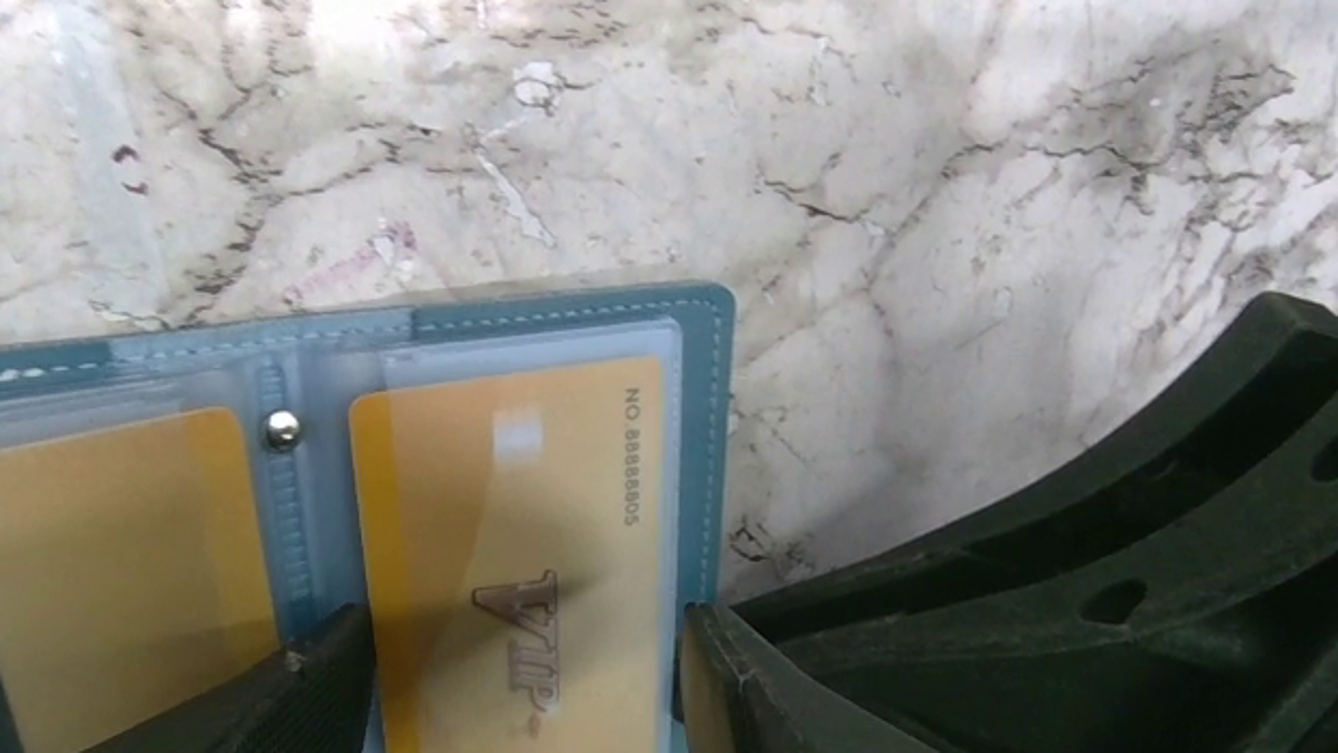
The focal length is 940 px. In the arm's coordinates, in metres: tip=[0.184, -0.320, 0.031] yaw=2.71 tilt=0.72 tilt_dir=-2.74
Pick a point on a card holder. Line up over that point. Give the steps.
Card holder: pixel (52, 442)
Where the gripper would land: (496, 597)
Offset right in the picture ~ -0.061 m
Offset up in the picture ~ 0.037 m
Picture right, in the arm's axes = (cos(yaw), sin(yaw)) = (cos(2.71), sin(2.71)) = (-0.908, 0.418)
Picture up, in the arm's axes = (-sin(yaw), cos(yaw)) = (-0.418, -0.908)
Move = offset right * picture right + offset up * picture up = -0.061 * (-0.908, 0.418) + 0.037 * (-0.418, -0.908) = (0.040, -0.059) m
Goal = tip + move = (0.184, -0.320) + (0.040, -0.059) = (0.224, -0.379) m
Distance to move = sqrt(0.040**2 + (-0.059)**2) = 0.071 m
Already lined up (within 0.02 m)? 0.071 >= 0.02, so no
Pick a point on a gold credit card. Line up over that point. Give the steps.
Gold credit card: pixel (508, 463)
Where the gripper would land: (496, 597)
Offset right in the picture ~ 0.003 m
Offset up in the picture ~ 0.024 m
Picture right, in the arm's axes = (cos(yaw), sin(yaw)) = (cos(2.71), sin(2.71)) = (-0.908, 0.418)
Picture up, in the arm's axes = (-sin(yaw), cos(yaw)) = (-0.418, -0.908)
Move = offset right * picture right + offset up * picture up = 0.003 * (-0.908, 0.418) + 0.024 * (-0.418, -0.908) = (-0.013, -0.021) m
Goal = tip + move = (0.184, -0.320) + (-0.013, -0.021) = (0.171, -0.341) m
Distance to move = sqrt((-0.013)**2 + (-0.021)**2) = 0.025 m
Already lined up (within 0.02 m)? 0.025 >= 0.02, so no
